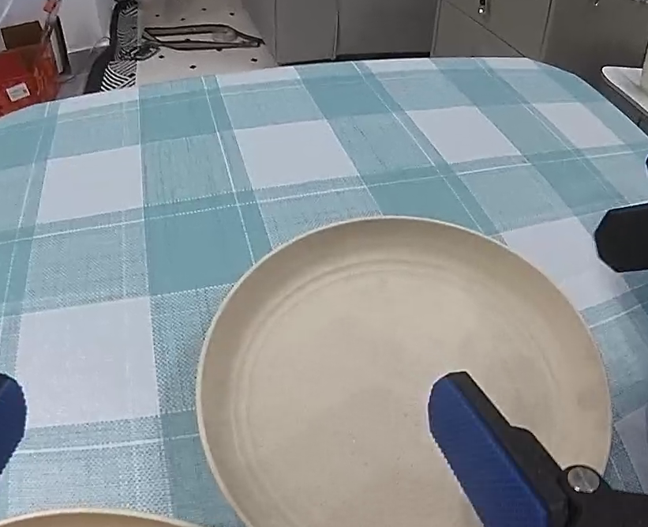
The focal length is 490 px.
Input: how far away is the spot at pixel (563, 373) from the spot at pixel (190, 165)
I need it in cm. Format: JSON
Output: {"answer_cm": 27.5}
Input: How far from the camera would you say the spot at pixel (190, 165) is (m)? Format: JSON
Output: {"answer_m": 0.331}
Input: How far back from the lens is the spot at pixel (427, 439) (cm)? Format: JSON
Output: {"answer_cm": 21.4}
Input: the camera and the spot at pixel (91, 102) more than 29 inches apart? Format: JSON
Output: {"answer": false}
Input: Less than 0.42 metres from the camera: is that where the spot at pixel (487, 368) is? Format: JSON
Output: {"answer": true}
